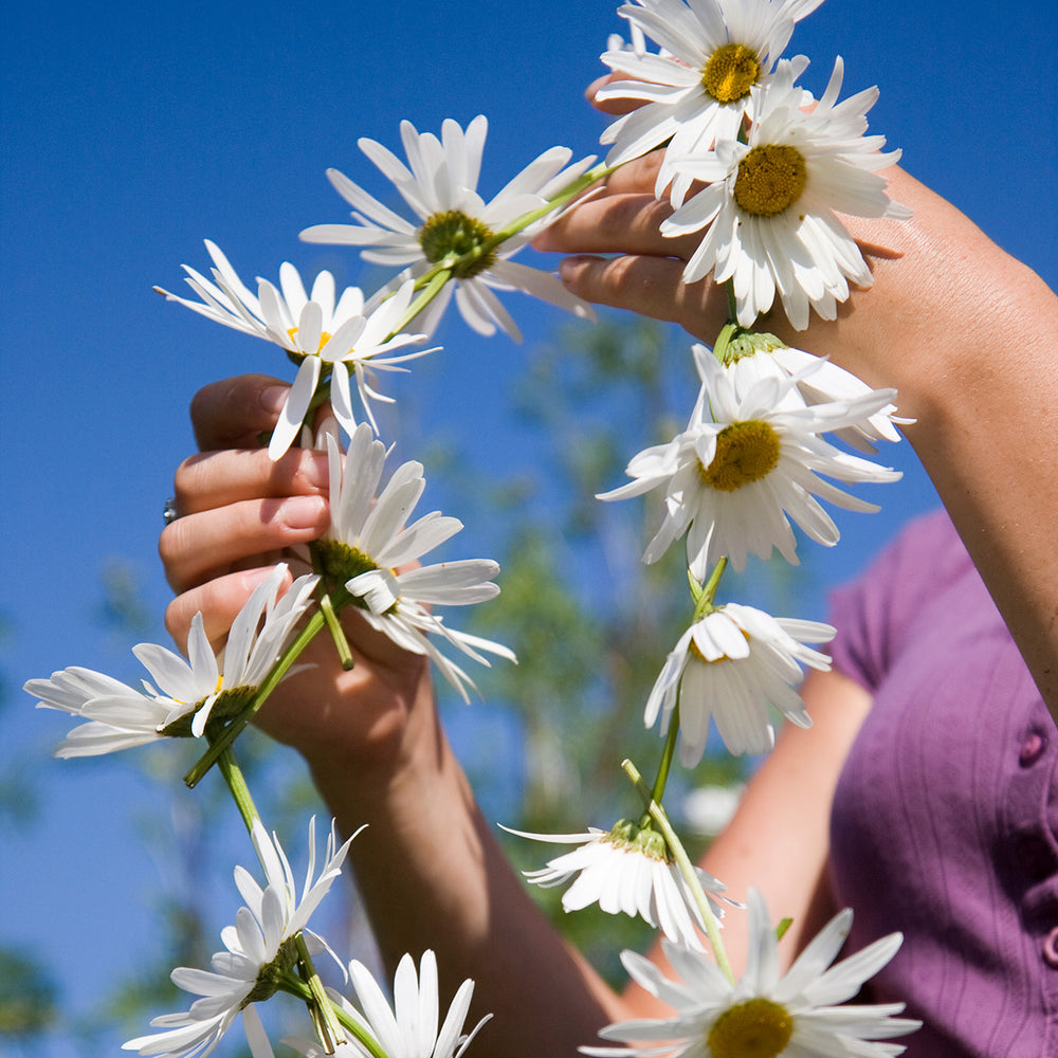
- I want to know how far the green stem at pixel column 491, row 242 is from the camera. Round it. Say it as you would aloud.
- forty centimetres
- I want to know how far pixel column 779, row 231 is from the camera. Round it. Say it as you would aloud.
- thirty-five centimetres
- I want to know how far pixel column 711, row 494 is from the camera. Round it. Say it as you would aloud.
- thirty-three centimetres
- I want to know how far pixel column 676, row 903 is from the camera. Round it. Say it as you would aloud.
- thirty-two centimetres
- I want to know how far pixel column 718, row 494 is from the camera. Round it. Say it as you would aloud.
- thirty-three centimetres
